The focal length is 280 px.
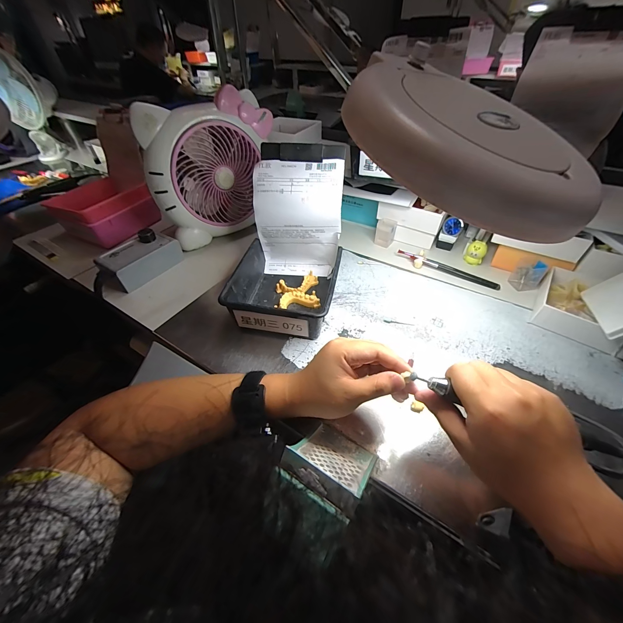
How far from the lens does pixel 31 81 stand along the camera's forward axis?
96.0 cm

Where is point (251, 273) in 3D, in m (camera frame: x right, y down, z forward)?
(-0.107, -0.067, 0.494)

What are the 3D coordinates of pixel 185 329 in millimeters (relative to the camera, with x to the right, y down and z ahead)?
(-208, 29, 460)

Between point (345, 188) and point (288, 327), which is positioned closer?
point (288, 327)

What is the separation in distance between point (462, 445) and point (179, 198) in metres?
0.593

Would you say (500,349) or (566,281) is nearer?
(500,349)

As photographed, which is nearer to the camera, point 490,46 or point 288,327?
point 288,327

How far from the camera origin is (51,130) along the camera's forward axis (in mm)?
1147

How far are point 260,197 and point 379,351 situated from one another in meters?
0.340

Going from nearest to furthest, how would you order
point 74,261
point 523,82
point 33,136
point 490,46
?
point 523,82
point 74,261
point 33,136
point 490,46

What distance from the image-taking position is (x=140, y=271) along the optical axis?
530 millimetres

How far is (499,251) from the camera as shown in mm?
535

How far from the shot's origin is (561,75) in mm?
428

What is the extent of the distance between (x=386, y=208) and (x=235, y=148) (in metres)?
0.336

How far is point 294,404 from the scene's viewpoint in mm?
293

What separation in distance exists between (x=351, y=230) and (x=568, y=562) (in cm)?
60.1

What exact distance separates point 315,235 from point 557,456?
41.1 centimetres

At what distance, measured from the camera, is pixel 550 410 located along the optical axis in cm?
21.9

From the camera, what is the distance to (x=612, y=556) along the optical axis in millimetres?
180

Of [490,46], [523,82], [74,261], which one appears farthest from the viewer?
[490,46]

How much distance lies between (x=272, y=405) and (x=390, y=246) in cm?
45.9

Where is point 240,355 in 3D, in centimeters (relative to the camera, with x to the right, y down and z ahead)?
(-10.7, 6.6, 41.7)

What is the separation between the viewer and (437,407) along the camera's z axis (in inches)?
10.47
